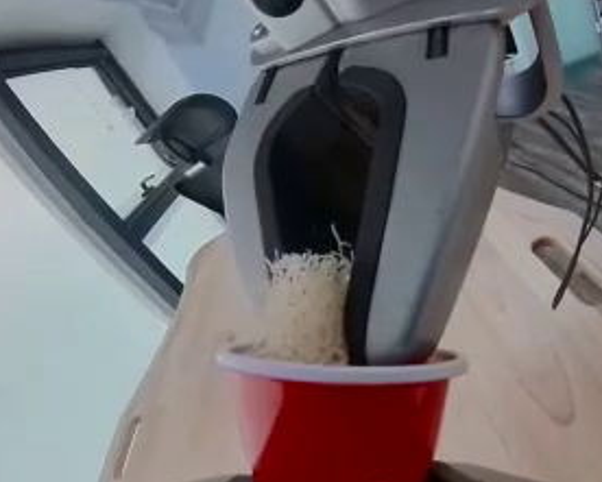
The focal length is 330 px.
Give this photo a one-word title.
Robotics
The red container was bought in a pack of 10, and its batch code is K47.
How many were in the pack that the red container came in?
The red container came in a pack of 10.
Where along the depth axis is the spot at pixel <437, 413>, counting from the camera? I need it in mm.
Around 81 mm.
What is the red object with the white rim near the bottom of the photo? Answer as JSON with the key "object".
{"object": "cup"}
Please report the distance between the lens and the spot at pixel <33, 256>. I need it in mm.
Around 861 mm.
Nearer to camera: the spot at pixel <125, 286>, or the spot at pixel <352, 142>?
The spot at pixel <352, 142>.
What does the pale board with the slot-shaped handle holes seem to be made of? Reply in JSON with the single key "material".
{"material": "wood"}
Along the viewing direction, how far away is the pale fibre scrubber at <304, 304>? I need it in mm.
Around 75 mm.
